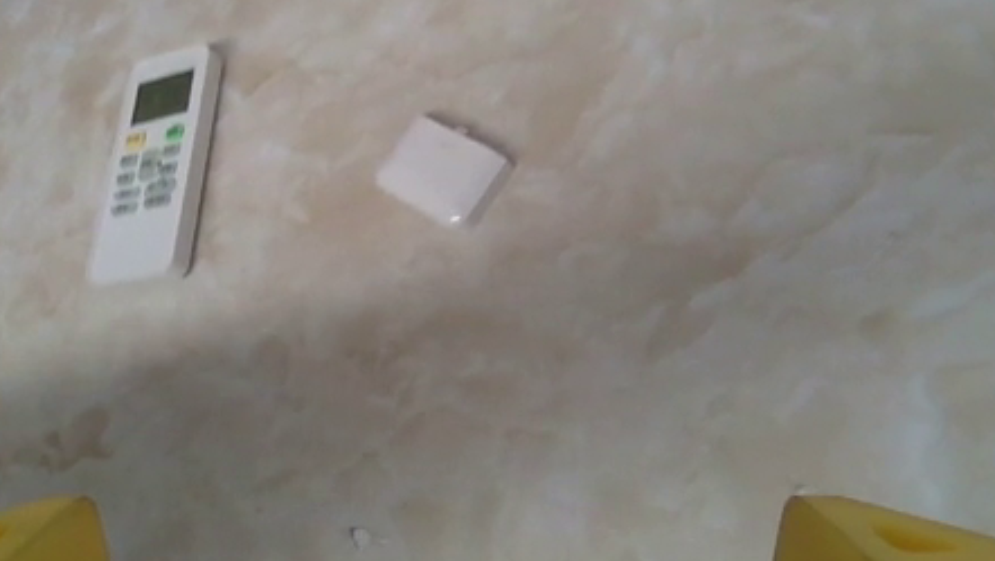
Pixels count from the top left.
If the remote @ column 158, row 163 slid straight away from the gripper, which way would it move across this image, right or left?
left
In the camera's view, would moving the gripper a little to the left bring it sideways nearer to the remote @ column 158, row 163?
yes
